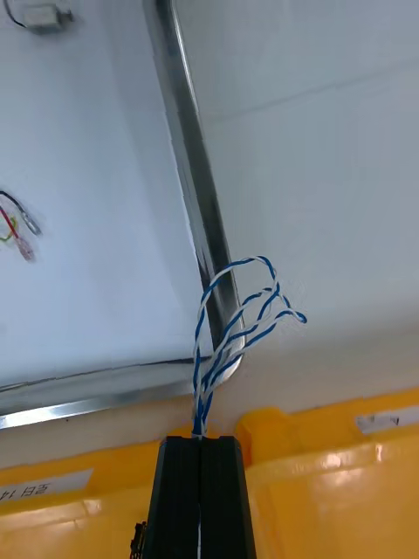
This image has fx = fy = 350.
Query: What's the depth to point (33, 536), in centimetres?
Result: 31.0
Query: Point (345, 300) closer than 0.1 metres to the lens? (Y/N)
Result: N
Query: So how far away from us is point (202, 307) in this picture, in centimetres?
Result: 24.8
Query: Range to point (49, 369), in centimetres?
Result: 26.7
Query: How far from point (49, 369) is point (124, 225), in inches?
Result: 5.1
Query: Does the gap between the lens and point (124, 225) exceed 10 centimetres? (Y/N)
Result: Y
